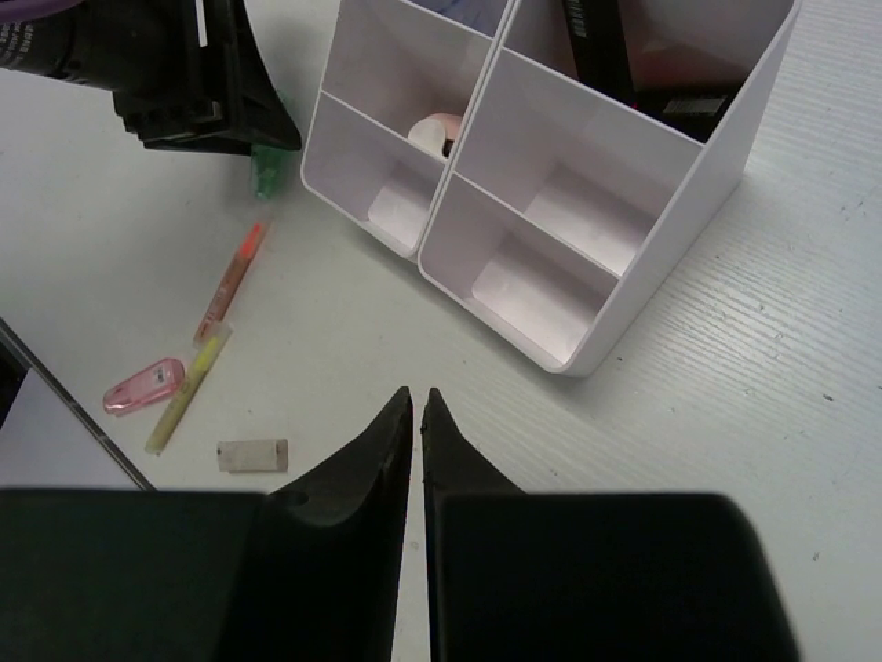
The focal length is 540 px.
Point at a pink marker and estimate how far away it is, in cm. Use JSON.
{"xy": [157, 382], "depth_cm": 42.0}
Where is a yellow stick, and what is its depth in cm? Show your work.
Position in the image: (175, 410)
Edges: (151, 452), (225, 325)
Apparent span = √((225 − 151)² + (452 − 325)²) = 147 px
Real span ≈ 11.9 cm
Depth = focal length × real span / apparent span = 540 × 11.9 / 147 = 43.7 cm
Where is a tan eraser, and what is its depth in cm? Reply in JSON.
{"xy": [268, 454], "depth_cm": 37.1}
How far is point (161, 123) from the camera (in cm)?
33.0
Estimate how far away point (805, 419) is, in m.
0.258
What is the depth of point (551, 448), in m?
0.304
